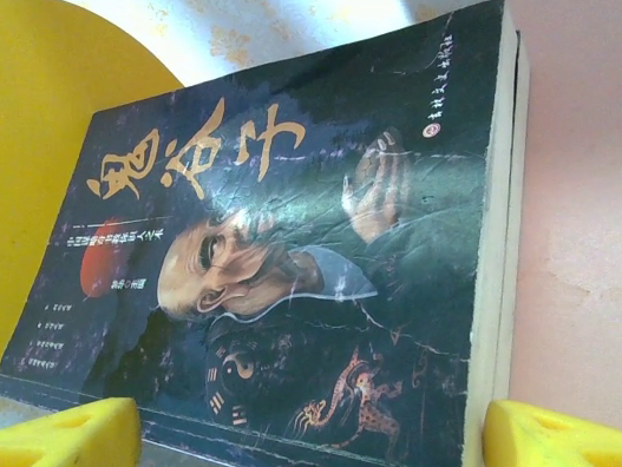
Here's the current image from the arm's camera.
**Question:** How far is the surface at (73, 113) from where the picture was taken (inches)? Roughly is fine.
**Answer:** 9 inches or so.

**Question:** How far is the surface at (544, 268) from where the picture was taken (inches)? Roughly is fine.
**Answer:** 5 inches or so.

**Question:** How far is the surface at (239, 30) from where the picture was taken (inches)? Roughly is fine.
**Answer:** 20 inches or so.

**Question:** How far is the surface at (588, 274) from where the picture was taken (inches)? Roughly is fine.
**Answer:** 5 inches or so.

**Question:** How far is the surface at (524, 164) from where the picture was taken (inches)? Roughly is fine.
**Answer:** 6 inches or so.

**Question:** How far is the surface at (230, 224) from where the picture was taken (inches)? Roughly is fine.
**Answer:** 7 inches or so.

